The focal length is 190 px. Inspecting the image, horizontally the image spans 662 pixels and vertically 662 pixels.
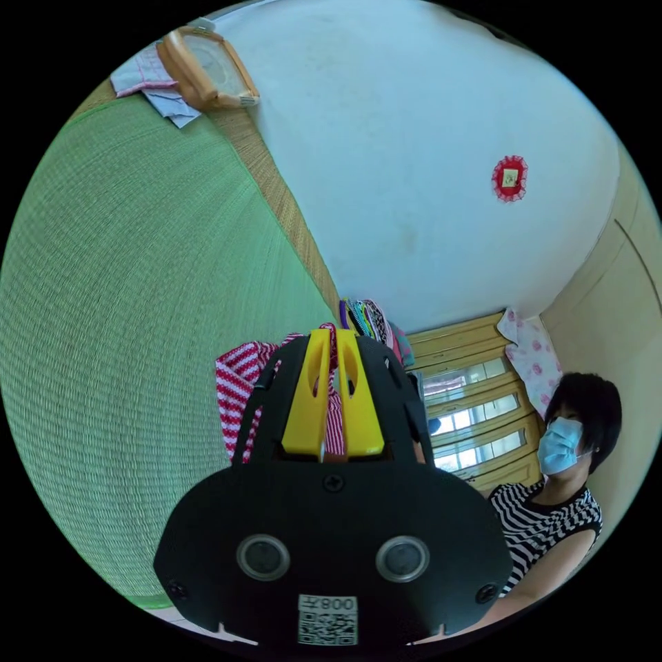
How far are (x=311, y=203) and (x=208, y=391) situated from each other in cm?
90.4

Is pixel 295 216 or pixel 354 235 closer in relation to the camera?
pixel 295 216

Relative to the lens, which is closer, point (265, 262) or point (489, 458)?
point (265, 262)

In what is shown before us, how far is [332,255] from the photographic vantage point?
110.3cm

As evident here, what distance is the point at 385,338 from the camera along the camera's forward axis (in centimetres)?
122.8

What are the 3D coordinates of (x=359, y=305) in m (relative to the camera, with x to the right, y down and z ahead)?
(0.177, -0.230, 1.345)

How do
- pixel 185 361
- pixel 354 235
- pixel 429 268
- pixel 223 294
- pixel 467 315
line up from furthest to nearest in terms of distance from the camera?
pixel 467 315 → pixel 429 268 → pixel 354 235 → pixel 223 294 → pixel 185 361

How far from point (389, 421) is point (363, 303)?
132.7cm

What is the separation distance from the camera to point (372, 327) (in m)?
1.27

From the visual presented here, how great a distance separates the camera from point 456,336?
1947 millimetres

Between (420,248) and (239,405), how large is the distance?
126.0 centimetres

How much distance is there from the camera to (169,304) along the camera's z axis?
19.2 cm

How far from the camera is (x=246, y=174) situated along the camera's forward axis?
1.262 feet

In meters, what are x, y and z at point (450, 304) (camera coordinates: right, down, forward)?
(1.143, -0.334, 1.689)

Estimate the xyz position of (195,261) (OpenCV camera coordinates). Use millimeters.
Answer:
(-214, -118, 239)

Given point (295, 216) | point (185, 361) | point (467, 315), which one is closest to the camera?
point (185, 361)

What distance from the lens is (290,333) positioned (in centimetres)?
52.2

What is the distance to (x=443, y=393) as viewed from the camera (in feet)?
5.90

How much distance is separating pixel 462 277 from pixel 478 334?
0.91m

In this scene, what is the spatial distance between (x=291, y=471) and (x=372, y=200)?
41.13 inches

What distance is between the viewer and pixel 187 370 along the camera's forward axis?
207mm

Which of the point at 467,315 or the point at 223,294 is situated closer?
the point at 223,294

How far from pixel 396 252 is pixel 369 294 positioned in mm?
434
